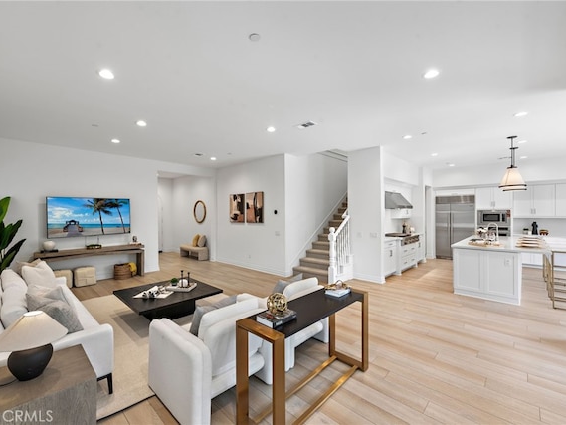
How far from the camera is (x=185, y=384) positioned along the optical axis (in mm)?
1804

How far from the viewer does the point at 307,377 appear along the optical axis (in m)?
2.44

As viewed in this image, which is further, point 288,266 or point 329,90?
point 288,266

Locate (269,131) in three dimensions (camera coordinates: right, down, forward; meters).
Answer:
(-0.24, -1.35, 4.50)

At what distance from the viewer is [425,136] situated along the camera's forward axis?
4.93m

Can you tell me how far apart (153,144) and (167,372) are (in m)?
4.46

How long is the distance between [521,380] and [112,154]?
7.57 metres

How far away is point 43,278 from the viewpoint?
3.30 m

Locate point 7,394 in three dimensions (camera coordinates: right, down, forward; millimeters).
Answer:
(-1524, 1005, 1433)

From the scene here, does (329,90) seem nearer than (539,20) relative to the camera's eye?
No

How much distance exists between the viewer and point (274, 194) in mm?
6511

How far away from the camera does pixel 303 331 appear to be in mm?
2896

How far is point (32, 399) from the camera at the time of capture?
1403 mm

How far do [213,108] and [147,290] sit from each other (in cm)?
274

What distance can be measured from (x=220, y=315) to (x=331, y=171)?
20.7 ft

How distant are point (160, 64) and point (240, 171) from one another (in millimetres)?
4996

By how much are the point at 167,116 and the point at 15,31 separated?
185 centimetres

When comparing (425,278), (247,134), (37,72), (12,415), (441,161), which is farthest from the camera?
(441,161)

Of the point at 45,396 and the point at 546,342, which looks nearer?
the point at 45,396

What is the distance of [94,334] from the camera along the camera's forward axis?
2172 millimetres

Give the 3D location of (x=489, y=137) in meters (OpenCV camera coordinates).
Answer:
(3.78, -1.37, 5.05)

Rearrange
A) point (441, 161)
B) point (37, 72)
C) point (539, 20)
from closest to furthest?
point (539, 20) < point (37, 72) < point (441, 161)

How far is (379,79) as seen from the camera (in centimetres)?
274
